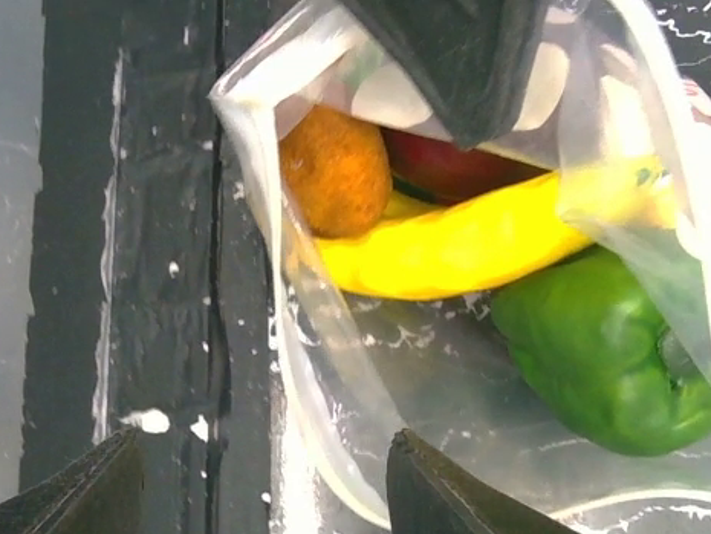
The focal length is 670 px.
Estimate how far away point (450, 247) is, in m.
0.226
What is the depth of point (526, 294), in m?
0.235
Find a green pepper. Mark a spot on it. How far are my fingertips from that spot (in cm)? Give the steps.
Where the fingertips would meet: at (263, 442), depth ≈ 14.9 cm
Green pepper: at (610, 372), depth ≈ 20.8 cm
Ahead = object depth − fingertip depth = 20.8 − 14.9 = 5.9 cm
Right of the fingertips ≈ 10.9 cm
Down from the fingertips ≈ -1.4 cm
Distance = √(ahead² + right² + down²) = √(5.9² + 10.9² + (-1.4)²) = 12.5 cm
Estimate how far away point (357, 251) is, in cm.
25.3
